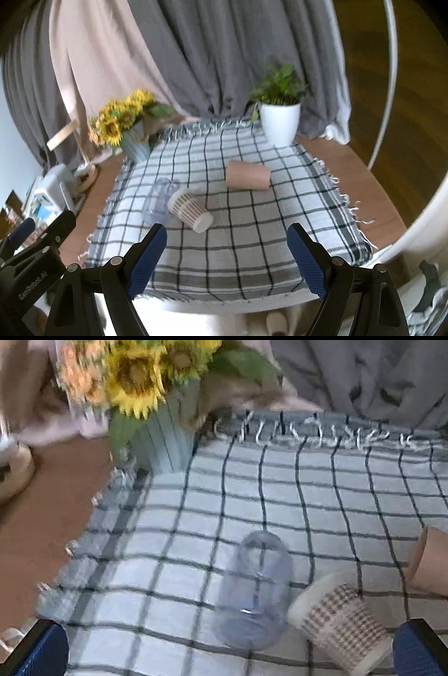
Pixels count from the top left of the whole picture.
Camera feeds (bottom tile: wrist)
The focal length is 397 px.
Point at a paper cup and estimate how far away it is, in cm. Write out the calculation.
Pixel: (342, 631)
Edges: (322, 651), (366, 603)
Apparent span = √((366 - 322)² + (651 - 603)²) = 65 px
Real span ≈ 6.1 cm
Distance from the camera = focal length × real span / apparent span = 397 × 6.1 / 65 = 37.3 cm
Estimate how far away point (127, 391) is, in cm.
49.1
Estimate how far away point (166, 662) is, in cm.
37.4
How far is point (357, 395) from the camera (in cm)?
67.9
